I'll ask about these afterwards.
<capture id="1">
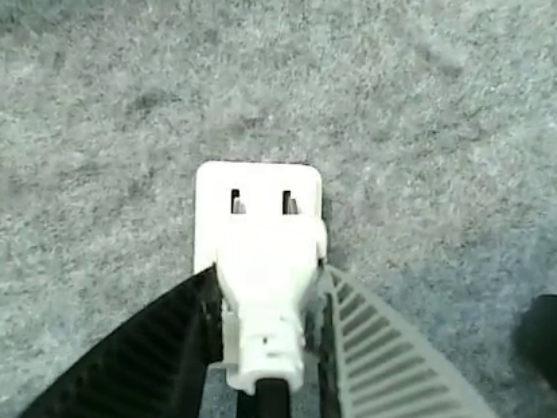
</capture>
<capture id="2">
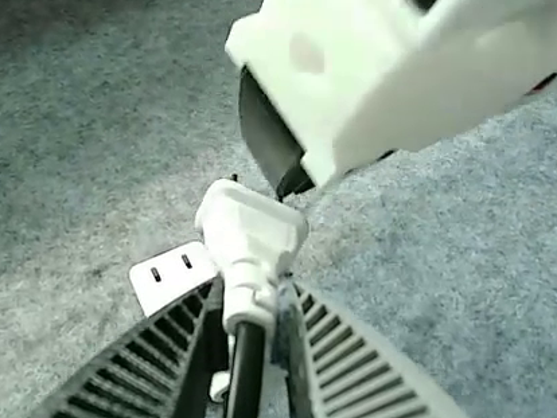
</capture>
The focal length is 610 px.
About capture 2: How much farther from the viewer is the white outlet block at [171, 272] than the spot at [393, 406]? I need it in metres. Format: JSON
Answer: {"result_m": 0.129}
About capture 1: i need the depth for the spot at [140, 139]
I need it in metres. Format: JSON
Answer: {"result_m": 0.153}
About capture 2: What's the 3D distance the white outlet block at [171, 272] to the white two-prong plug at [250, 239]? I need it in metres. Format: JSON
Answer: {"result_m": 0.094}
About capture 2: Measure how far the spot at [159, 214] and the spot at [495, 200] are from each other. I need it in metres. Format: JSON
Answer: {"result_m": 0.154}
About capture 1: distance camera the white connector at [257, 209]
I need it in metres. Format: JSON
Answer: {"result_m": 0.151}
